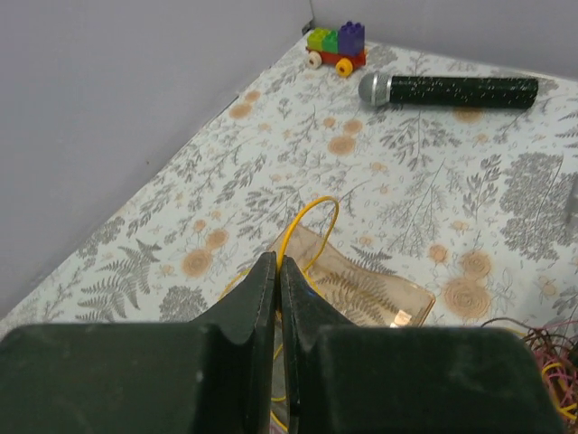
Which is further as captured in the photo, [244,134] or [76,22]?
[244,134]

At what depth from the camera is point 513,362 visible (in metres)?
0.032

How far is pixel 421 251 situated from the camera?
1.307ft

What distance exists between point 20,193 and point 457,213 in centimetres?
53.6

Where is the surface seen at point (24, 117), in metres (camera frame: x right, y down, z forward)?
(-0.301, -0.119, 0.409)

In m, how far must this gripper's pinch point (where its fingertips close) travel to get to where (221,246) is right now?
0.322

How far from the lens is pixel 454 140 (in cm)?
47.5

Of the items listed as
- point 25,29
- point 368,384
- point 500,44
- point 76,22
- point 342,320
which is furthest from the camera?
point 500,44

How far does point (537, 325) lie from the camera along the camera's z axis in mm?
331

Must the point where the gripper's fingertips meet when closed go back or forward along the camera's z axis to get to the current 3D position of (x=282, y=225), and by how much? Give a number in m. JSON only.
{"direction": "forward", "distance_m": 0.311}

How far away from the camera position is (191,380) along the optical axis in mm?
36

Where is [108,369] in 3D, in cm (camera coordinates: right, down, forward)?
(-1.5, 1.3, 3.1)

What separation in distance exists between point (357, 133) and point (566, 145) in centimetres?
26.0

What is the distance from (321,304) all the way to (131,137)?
20.40 inches

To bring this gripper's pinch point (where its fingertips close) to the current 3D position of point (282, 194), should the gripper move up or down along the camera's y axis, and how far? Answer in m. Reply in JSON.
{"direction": "up", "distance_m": 0.053}

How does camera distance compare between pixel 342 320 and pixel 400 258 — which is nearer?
pixel 342 320

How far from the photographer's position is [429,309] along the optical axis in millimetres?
299

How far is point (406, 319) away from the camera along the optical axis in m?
0.358

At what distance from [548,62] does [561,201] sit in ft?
0.869

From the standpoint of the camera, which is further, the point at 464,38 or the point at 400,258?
the point at 464,38

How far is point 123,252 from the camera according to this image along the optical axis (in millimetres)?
492

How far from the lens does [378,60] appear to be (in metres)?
0.608

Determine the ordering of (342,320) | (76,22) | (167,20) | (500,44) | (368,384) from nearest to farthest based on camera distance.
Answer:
1. (368,384)
2. (342,320)
3. (76,22)
4. (167,20)
5. (500,44)

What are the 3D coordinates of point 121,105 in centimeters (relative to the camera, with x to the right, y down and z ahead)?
(-22.6, -16.1, 49.5)

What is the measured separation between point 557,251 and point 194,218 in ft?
1.422

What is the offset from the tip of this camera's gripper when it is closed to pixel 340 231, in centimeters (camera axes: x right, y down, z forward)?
(7.4, -0.5, 28.7)

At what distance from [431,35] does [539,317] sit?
0.491 m
